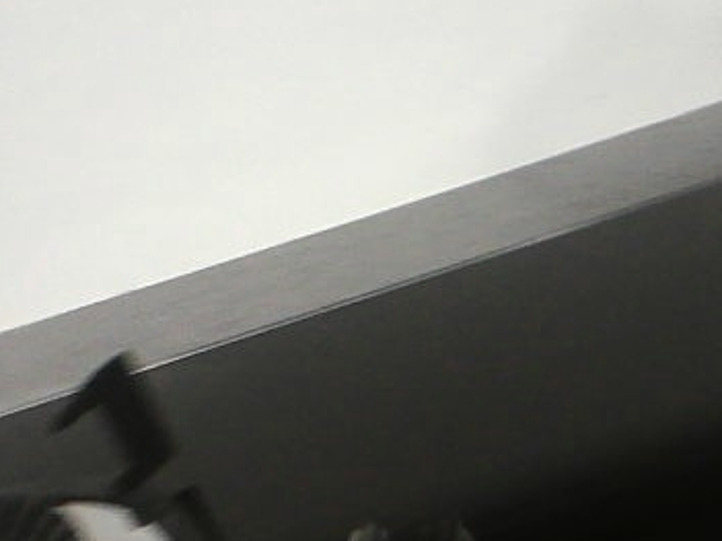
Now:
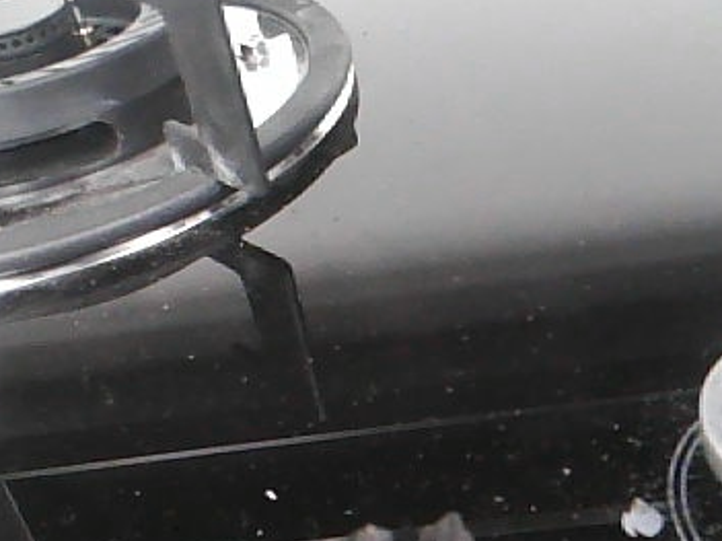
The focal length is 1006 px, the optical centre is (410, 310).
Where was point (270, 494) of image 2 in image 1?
out of view
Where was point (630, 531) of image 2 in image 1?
out of view
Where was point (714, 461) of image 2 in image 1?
out of view
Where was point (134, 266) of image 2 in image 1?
out of view
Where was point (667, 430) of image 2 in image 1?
out of view
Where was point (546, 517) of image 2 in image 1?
out of view
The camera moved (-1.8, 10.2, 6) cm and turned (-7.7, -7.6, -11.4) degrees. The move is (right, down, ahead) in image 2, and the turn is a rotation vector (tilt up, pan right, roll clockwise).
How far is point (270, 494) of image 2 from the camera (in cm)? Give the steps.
Same point in image 1: out of view, so can't triangulate
Depth by eye ~ 16.8 cm
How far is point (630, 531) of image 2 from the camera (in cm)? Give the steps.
Same point in image 1: out of view, so can't triangulate
Depth by eye ~ 15.0 cm
